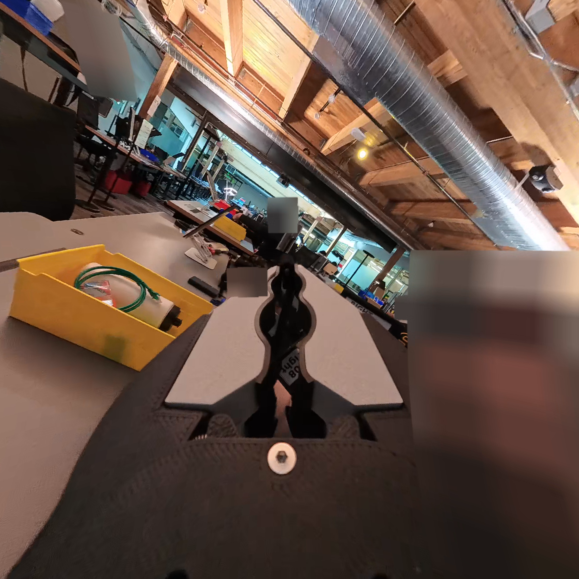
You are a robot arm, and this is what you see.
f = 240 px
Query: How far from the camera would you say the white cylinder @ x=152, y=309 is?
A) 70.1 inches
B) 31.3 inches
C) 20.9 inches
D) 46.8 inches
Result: C
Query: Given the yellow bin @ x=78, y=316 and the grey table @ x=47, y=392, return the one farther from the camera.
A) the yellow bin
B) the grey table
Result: A
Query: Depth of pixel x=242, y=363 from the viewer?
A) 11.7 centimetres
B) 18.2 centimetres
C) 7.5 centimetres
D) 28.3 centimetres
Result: C
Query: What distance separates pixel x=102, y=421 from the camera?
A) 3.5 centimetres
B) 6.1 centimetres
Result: B
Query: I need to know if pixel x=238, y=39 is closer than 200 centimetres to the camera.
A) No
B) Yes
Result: A
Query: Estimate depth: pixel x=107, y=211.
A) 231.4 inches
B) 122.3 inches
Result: B
